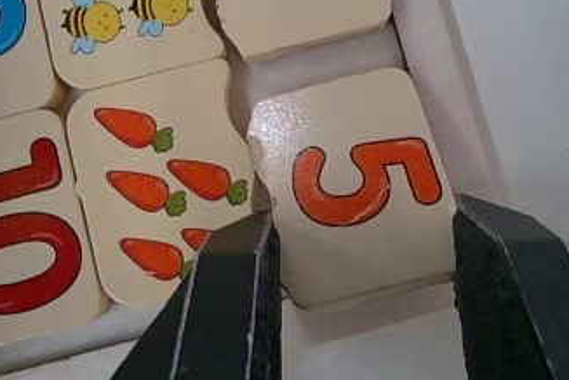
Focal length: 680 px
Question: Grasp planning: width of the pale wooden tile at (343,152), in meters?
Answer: 0.025

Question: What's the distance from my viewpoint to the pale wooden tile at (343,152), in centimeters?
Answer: 10.1

